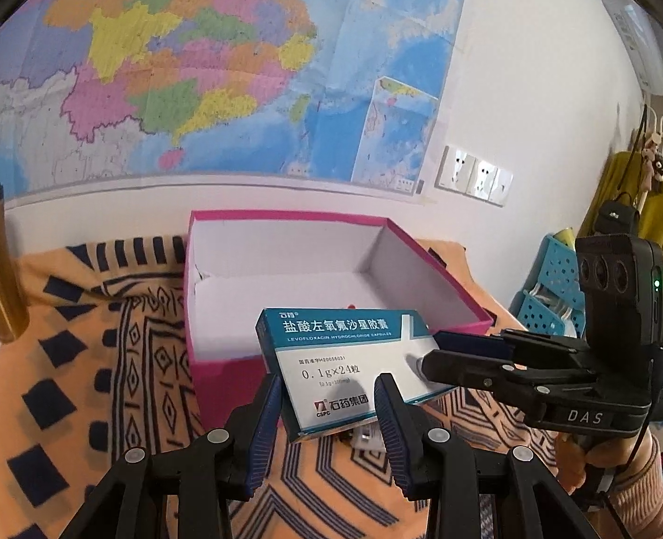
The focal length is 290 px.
Q: depth of the spot at pixel (188, 119)
I need it in mm.
A: About 314 mm
Q: Give the depth of the spot at pixel (376, 330) relative to the camera. I need it in mm.
A: About 159 mm
Q: What distance separates the spot at pixel (101, 290) from the camera? I need it in mm.
A: About 301 mm
Q: Depth check: is the spot at pixel (436, 189) in front of the spot at pixel (211, 226) from the camera's point of view? Return a boolean.
A: False
